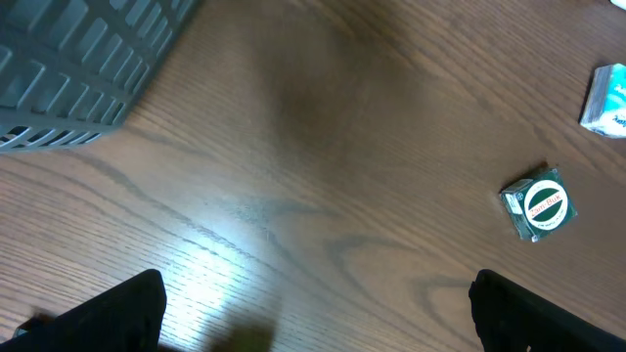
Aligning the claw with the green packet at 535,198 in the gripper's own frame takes 24.5 centimeters to the right and 10.4 centimeters down.
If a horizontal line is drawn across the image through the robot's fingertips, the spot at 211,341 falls below it.
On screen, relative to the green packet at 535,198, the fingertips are lower.
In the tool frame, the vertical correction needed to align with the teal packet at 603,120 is 2.8 centimeters down.
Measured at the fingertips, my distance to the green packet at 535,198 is 35.4 centimeters.
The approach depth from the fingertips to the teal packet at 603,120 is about 27.9 centimeters.
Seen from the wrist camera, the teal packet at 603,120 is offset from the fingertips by 32.7 centimeters to the right.
